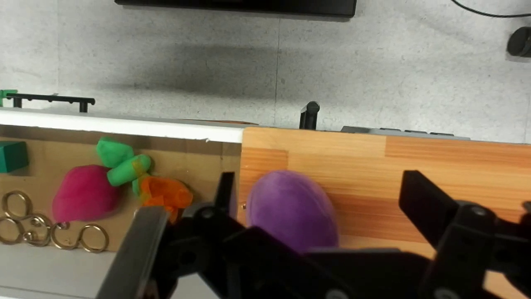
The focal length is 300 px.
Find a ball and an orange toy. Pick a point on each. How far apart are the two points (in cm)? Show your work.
Ball: pixel (292, 207), depth: about 18.7 cm
Orange toy: pixel (166, 193), depth: about 31.6 cm
Offset in the image plane: about 12.0 cm
Depth offset = 31.6 - 18.7 = 12.9 cm
Straight-line distance = sqrt(offset in the image plane^2 + depth offset^2) = sqrt(12.0^2 + 12.9^2) = 17.6 cm
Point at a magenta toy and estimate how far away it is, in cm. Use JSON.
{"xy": [87, 193], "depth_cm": 31.1}
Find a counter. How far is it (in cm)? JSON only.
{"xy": [364, 174], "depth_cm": 23.0}
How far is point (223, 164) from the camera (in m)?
0.336
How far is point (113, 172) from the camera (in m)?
0.321
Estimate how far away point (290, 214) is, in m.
0.185
